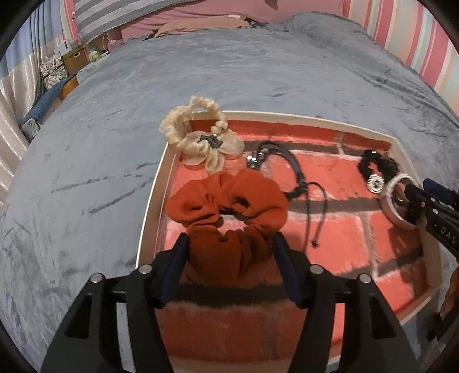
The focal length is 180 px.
> With y measured upward from the image's bottom edge, is the y of the cream scrunchie located at x=175, y=127 less than the y of the orange scrunchie located at x=220, y=258?
no
> If a robot cleared objects in order of distance from the camera, farthest first, would the orange scrunchie located at x=220, y=258 be cleared before the cream scrunchie located at x=175, y=127?
no
